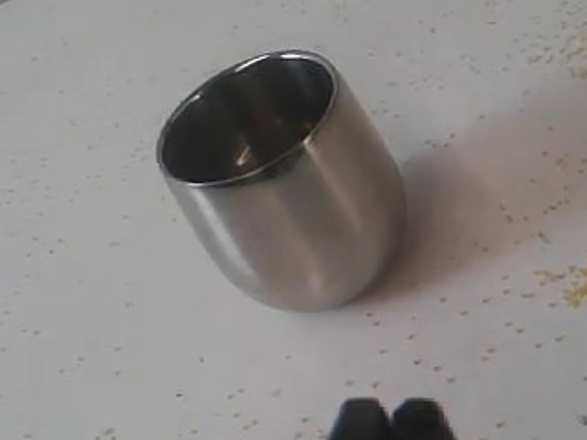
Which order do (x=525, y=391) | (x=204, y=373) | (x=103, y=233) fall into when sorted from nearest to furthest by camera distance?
(x=525, y=391)
(x=204, y=373)
(x=103, y=233)

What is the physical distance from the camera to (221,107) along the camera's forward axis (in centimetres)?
32.8

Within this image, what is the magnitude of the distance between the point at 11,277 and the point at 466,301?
0.23 metres

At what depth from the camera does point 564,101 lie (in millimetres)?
358

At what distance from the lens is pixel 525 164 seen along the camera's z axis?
34.2 centimetres

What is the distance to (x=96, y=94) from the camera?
536 mm

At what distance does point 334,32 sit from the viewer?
47.0 centimetres

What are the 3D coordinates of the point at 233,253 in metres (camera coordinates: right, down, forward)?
(-0.020, 0.011, 0.303)

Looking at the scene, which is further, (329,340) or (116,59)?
(116,59)

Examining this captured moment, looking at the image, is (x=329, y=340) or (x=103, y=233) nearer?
(x=329, y=340)

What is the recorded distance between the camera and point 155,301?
0.38 metres

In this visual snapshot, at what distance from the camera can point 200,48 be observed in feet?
1.70

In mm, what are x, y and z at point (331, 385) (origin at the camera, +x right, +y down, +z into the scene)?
(13, 56, 305)

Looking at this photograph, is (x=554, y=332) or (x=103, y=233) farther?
(x=103, y=233)

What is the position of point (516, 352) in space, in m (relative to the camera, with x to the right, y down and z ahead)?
(0.071, 0.042, 0.282)

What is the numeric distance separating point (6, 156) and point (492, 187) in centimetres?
30.2

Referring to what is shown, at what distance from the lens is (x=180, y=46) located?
532 mm

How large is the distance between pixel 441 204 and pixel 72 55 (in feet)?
1.08

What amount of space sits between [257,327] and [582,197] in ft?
0.42

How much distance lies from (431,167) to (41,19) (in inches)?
15.58

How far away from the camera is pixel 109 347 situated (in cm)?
36.9

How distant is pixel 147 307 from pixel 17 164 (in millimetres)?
179

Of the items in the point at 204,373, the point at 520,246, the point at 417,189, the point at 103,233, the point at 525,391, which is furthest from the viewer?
the point at 103,233
